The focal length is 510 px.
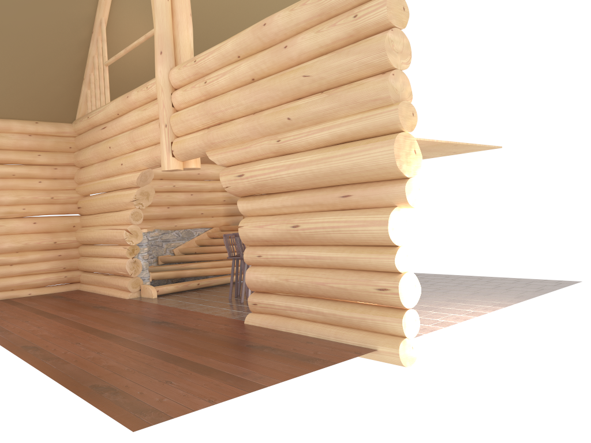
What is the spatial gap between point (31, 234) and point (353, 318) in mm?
9894

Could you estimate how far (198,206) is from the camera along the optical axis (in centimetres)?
1386

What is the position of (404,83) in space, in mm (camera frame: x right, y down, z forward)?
(1253, -1586, 5897)

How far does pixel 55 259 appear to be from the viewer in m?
13.2

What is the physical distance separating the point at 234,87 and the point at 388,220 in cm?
382

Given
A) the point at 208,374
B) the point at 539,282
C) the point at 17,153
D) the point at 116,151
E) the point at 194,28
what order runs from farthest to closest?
the point at 194,28 > the point at 17,153 > the point at 116,151 > the point at 539,282 > the point at 208,374

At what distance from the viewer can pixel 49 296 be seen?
12.5m

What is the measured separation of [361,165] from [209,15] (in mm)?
9713

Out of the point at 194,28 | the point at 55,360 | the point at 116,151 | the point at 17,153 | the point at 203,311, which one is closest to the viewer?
the point at 55,360

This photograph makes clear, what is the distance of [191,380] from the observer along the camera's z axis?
5.13 meters

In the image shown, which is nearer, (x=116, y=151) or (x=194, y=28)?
(x=116, y=151)

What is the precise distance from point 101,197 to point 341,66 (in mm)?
8123

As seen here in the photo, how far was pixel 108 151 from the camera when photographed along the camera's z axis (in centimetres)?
1179

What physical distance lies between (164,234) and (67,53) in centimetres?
496

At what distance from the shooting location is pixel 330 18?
6.56 m

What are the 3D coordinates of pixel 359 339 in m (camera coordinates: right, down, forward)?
(0.77, 1.41, 6.10)

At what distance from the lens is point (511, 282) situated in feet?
34.2

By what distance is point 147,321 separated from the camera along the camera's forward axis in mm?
8499

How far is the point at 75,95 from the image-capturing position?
13110mm

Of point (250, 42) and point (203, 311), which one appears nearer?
point (250, 42)

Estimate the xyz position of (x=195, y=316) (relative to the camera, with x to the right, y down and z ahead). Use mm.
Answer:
(-1685, 1607, 8613)

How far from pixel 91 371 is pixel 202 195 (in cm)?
861

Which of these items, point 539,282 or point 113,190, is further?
point 113,190
